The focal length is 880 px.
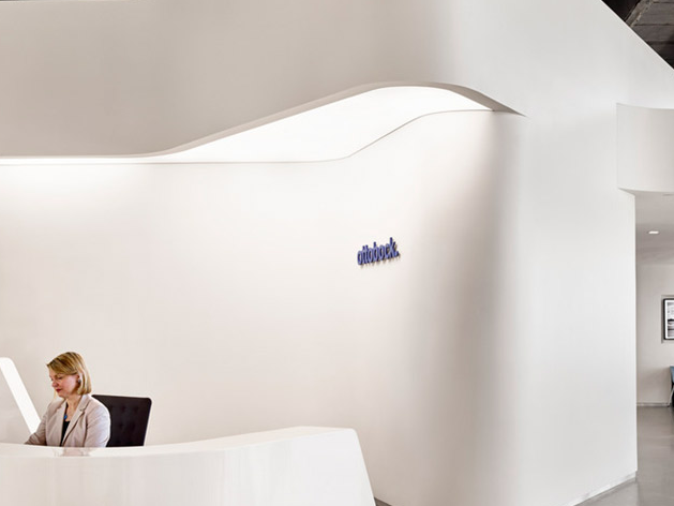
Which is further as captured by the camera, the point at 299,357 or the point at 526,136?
the point at 299,357

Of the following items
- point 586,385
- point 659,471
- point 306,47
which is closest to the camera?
point 306,47

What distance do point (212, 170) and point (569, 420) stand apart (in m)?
3.67

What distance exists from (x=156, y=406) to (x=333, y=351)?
1.74m

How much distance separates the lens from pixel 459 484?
5.98m

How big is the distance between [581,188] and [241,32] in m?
2.93

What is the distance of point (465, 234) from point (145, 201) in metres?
3.18

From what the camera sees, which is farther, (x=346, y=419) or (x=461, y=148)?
(x=346, y=419)

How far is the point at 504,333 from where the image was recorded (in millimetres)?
6048

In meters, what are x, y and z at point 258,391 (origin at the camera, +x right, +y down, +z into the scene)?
(-0.68, 1.22, 7.69)

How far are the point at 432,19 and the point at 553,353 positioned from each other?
109 inches

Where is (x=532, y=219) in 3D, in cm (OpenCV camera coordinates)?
(141, -24, 632)

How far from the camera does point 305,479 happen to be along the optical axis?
4.06 meters

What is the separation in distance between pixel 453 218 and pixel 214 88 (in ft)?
6.79

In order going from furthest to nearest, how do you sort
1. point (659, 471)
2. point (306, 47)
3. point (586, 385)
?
point (659, 471) → point (586, 385) → point (306, 47)

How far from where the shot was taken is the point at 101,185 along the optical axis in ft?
26.0

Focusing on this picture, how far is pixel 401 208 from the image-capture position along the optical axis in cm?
660

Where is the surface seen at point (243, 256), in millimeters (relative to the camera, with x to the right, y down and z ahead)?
(-813, 34, 7719)

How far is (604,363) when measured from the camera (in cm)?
742

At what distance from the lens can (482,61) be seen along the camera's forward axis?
5496mm

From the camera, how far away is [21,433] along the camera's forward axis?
20.6 ft

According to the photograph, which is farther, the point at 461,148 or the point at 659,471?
the point at 659,471

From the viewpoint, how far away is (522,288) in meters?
6.18
